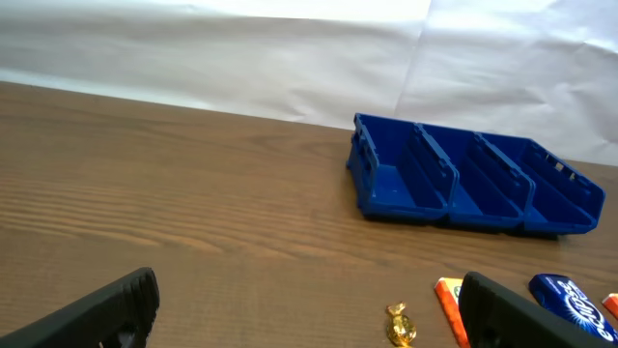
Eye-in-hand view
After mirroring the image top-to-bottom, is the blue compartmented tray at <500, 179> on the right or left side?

right

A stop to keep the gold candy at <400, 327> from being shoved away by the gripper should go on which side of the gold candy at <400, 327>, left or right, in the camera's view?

right

